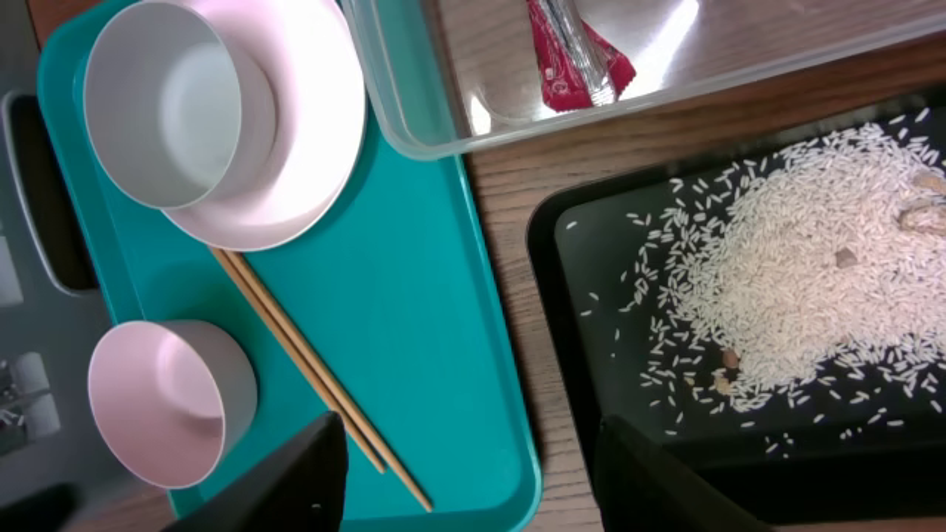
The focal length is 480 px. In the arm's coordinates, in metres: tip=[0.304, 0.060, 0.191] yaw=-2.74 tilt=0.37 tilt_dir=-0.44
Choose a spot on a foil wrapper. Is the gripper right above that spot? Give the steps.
Foil wrapper: pixel (577, 61)
Going straight down, the gripper lands at: (553, 272)
Offset right in the picture ≈ 0.010 m
Offset up in the picture ≈ 0.111 m
Picture right, in the arm's axes = (cos(yaw), sin(yaw)) = (cos(-2.74), sin(-2.74)) = (-0.920, -0.391)
Picture up, in the arm's axes = (-sin(yaw), cos(yaw)) = (0.391, -0.920)
Move = offset right * picture right + offset up * picture up = 0.010 * (-0.920, -0.391) + 0.111 * (0.391, -0.920) = (0.034, -0.106) m
Goal = tip + move = (0.304, 0.060) + (0.034, -0.106) = (0.338, -0.046) m
Distance to move = sqrt(0.034^2 + (-0.106)^2) = 0.111 m
Lined up (within 0.02 m)? 0.111 >= 0.02, so no
